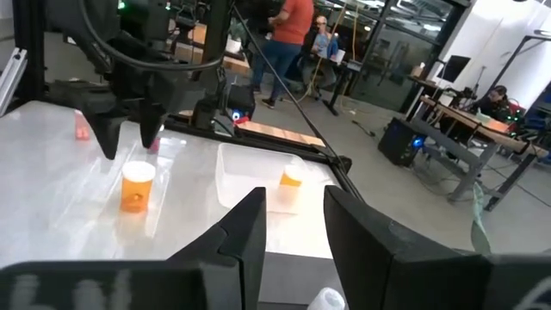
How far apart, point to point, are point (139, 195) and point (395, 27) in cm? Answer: Around 497.2 cm.
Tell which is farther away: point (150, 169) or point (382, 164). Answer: Point (382, 164), by depth.
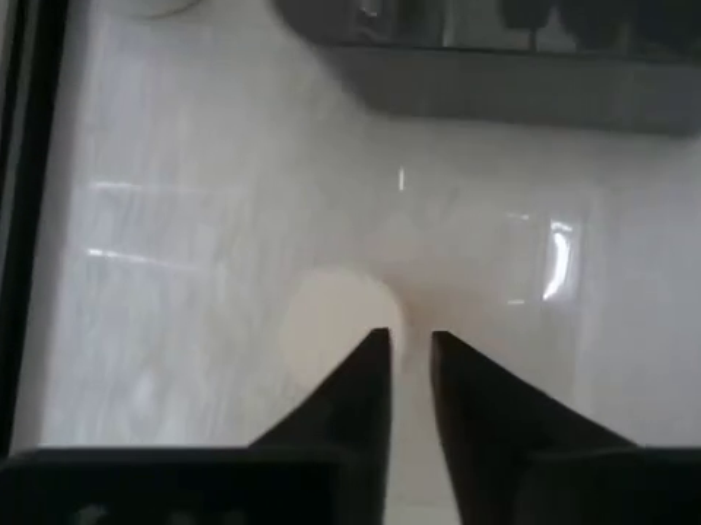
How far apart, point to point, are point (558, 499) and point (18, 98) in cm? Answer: Around 31.6 cm.
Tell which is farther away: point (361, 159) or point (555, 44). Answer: Point (361, 159), by depth.
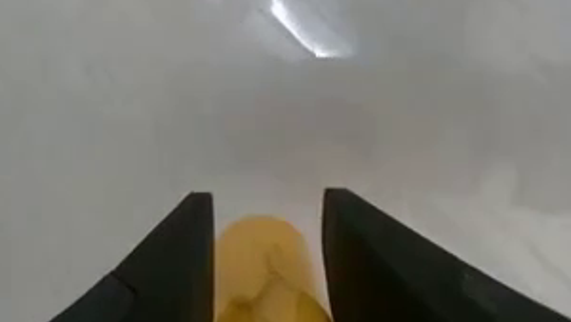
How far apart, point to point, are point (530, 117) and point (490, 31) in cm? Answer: Around 2.3 cm.
